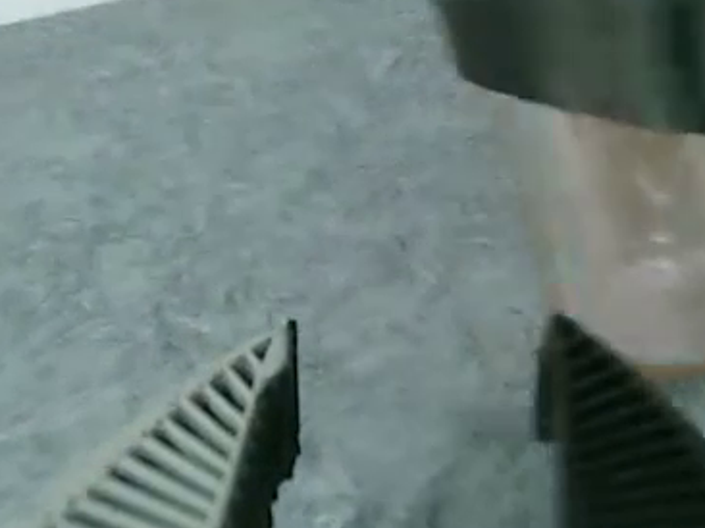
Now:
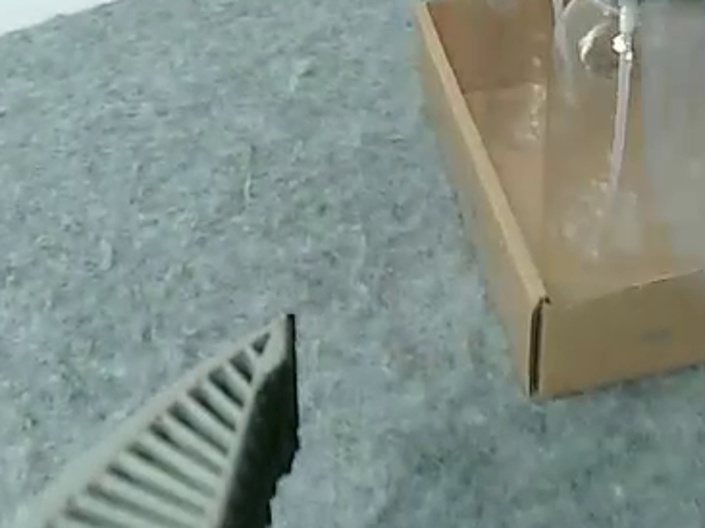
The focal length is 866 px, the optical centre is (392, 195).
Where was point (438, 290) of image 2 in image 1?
[497, 280]
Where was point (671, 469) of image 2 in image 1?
hidden
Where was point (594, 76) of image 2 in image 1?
hidden
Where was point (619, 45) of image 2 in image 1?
hidden
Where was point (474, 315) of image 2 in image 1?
[529, 306]
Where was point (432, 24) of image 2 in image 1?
hidden
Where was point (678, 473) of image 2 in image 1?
out of view
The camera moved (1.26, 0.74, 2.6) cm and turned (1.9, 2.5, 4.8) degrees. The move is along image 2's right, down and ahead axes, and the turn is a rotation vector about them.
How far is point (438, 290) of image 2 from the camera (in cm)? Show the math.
Match in image 1: (497, 280)
Lens distortion: small
With the camera's turn undone = (497, 280) rotated by (-1.9, -2.5, -4.8) degrees = (467, 301)
Shift in x = 467 - 438 = 29 px
Pixels from centre = 467 - 392 = 75 px
Depth = (focal length * move right - pixels from centre * move ahead) / shift = (866 * 1.26 - 75 * 2.6) / 29 = (1091.16 - 195) / 29 = 896.16 / 29 = 30.9 cm
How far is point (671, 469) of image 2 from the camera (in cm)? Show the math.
Match in image 1: hidden, so can't triangulate
Depth by eye ~ 24.9 cm
